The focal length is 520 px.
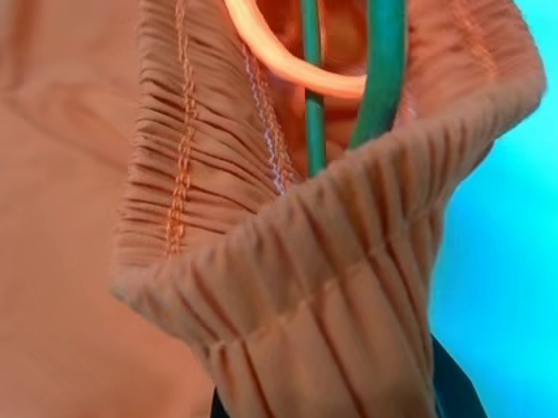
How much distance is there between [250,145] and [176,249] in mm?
28

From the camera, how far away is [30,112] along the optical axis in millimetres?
213

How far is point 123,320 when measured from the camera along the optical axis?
0.538 ft

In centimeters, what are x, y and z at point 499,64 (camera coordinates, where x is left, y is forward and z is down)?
(-3.2, 7.4, -2.1)

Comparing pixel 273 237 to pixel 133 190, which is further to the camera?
pixel 133 190

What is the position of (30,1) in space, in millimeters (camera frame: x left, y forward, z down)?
(115, 236, -96)

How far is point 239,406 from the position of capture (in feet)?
0.18

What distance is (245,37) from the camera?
4.11 inches

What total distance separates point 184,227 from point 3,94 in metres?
0.18

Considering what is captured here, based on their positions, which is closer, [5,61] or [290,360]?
[290,360]

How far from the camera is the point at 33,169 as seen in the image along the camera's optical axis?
201mm

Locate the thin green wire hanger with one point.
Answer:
[385, 27]

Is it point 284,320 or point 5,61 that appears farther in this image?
point 5,61

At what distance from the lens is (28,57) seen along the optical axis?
0.23 m

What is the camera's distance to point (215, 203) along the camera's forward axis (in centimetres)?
8.1

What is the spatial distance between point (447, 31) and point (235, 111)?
39 mm

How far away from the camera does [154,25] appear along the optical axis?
0.312 feet
